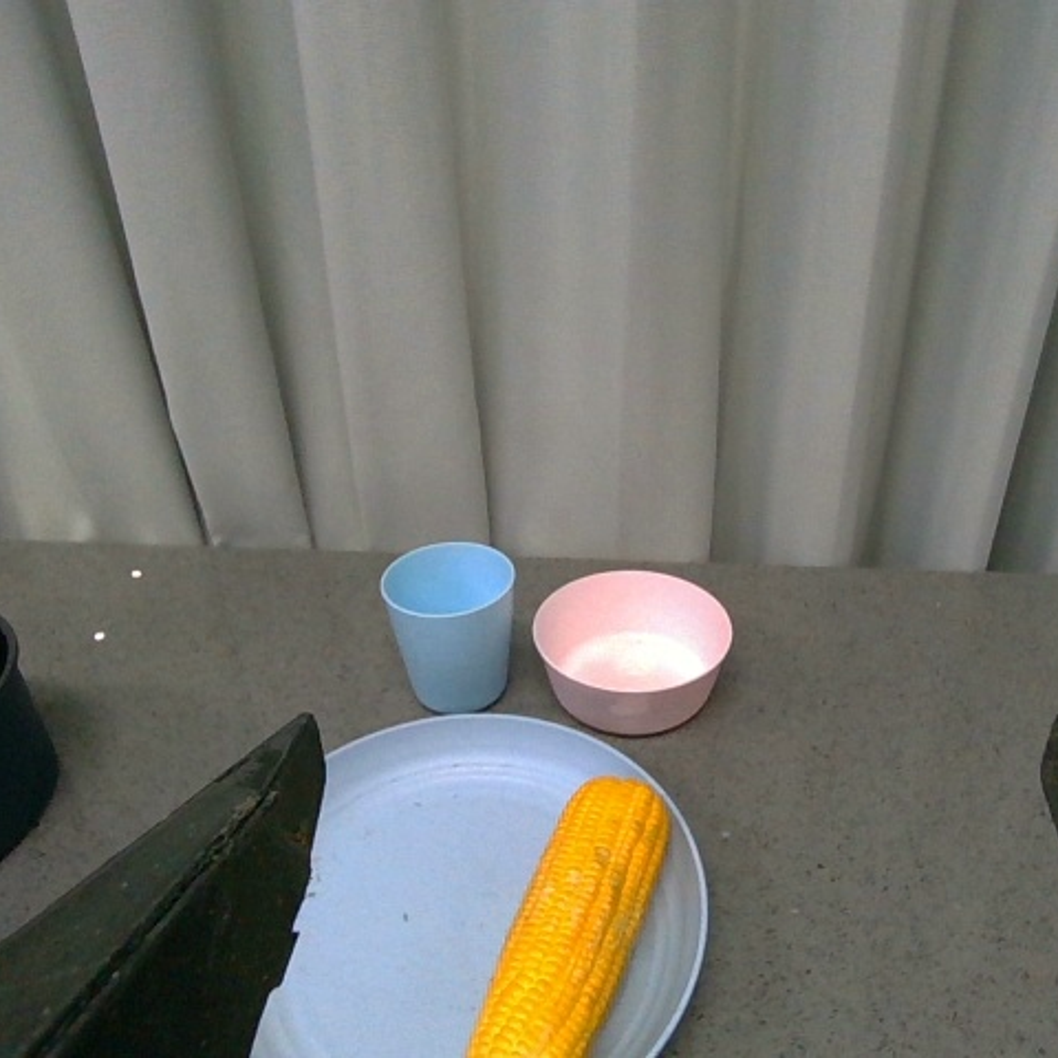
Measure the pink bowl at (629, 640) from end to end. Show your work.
True size ≈ 11.4 cm
Edge pixels: (541, 653), (726, 653)
Size in the image = 726 - 541 = 185 px
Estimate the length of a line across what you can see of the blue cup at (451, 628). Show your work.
True size ≈ 6.6 cm
Edge pixels: (393, 628), (510, 628)
Size in the image = 510 - 393 = 117 px
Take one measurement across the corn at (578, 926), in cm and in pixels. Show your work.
True size ≈ 4.9 cm
Edge pixels: (521, 907), (634, 946)
Size in the image = √((634 - 521)² + (946 - 907)²) = 120 px
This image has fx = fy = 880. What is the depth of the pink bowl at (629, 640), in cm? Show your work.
Depth = focal length · true size / size in the image = 880 · 11.4 / 185 = 54.2 cm
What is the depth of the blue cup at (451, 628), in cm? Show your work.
Depth = focal length · true size / size in the image = 880 · 6.6 / 117 = 49.6 cm
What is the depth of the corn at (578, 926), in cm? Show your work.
Depth = focal length · true size / size in the image = 880 · 4.9 / 120 = 35.9 cm
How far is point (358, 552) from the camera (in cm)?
70.3
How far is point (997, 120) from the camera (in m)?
0.53
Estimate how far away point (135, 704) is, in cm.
54.2
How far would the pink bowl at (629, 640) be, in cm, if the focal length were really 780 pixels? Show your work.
Depth = focal length · true size / size in the image = 780 · 11.4 / 185 = 48.1 cm
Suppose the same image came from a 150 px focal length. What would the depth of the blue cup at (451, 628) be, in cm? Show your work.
Depth = focal length · true size / size in the image = 150 · 6.6 / 117 = 8.5 cm
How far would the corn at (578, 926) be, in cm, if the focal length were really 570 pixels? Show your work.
Depth = focal length · true size / size in the image = 570 · 4.9 / 120 = 23.3 cm
